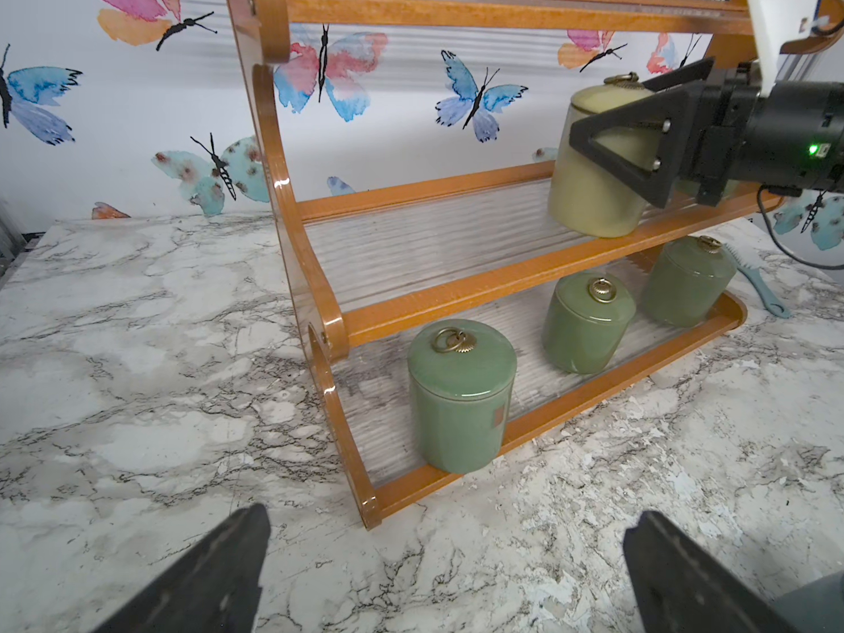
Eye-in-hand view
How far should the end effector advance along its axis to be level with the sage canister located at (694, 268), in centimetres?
Looks like 30.8 cm.
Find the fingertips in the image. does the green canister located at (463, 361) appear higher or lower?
The green canister located at (463, 361) is higher in the image.
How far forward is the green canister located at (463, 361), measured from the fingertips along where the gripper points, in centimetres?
The green canister located at (463, 361): 15.8 cm.
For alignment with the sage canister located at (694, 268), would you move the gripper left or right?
Right for the sage canister located at (694, 268).
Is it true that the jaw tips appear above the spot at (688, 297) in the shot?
No.
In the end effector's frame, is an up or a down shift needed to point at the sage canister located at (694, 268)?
You'd move down.
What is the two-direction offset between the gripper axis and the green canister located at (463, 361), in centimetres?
Go 1.3 cm right and 6.3 cm down.
